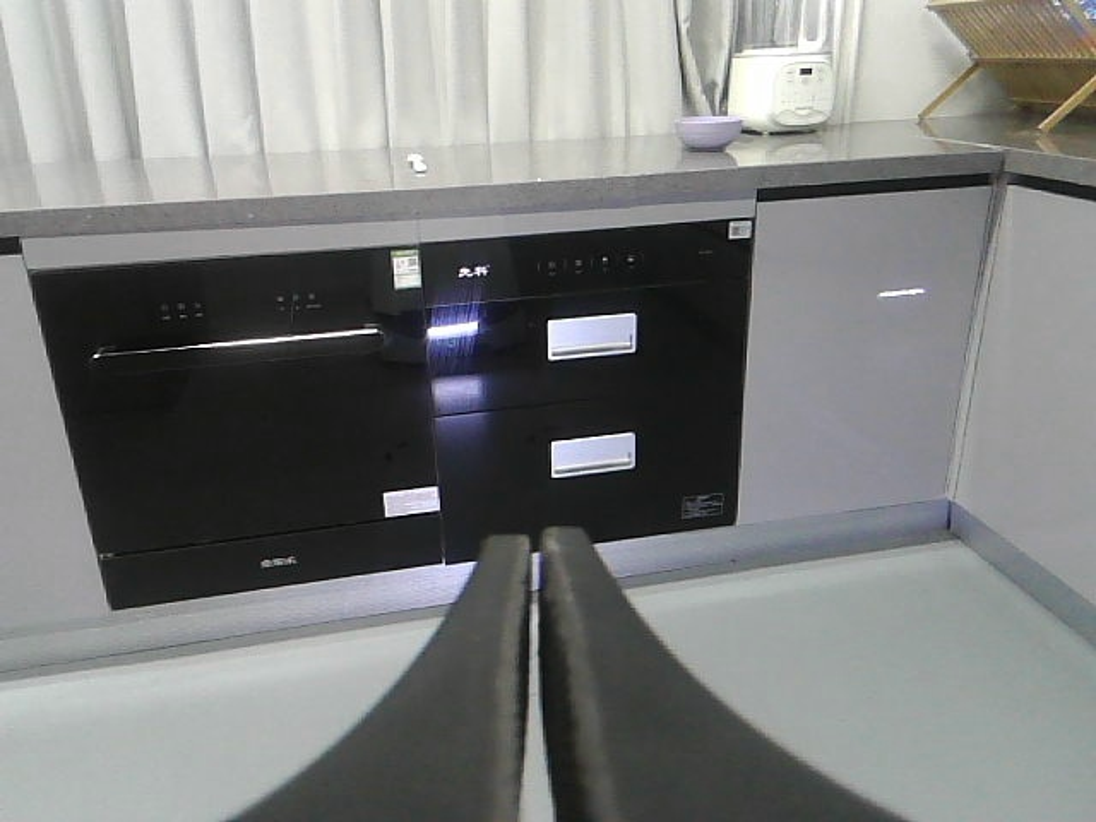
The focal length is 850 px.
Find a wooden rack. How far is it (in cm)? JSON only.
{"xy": [1036, 43], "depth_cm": 180.8}
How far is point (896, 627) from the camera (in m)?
1.586
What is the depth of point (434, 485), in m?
1.565
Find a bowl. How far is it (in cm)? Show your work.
Location: (709, 132)
Endpoints: (677, 132), (740, 132)
Size in the image = 740 - 677 = 63 px
Real size: about 11.9 cm
Depth = focal length * real size / size in the image = 850 * 11.9 / 63 = 160.6 cm
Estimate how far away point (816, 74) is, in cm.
185.3
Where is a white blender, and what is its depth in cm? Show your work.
Location: (781, 64)
Endpoints: (732, 66), (833, 66)
Size in the image = 833 - 732 = 101 px
Real size: about 21.3 cm
Depth = focal length * real size / size in the image = 850 * 21.3 / 101 = 179.3 cm
